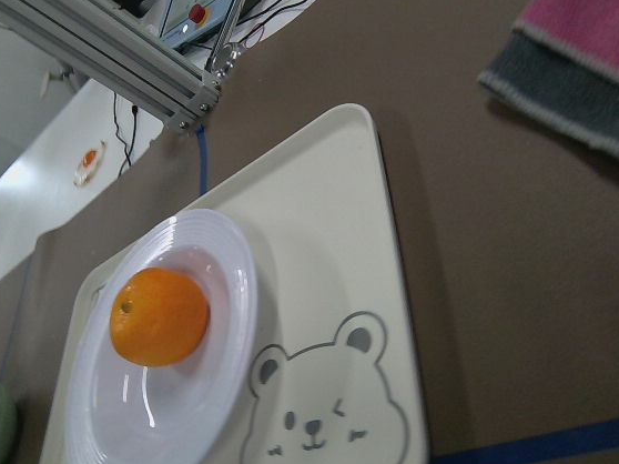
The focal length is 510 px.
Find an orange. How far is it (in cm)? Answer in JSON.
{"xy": [160, 309], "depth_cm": 32.7}
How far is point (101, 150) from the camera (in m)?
0.845
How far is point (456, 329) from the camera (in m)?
0.239
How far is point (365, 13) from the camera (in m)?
0.393
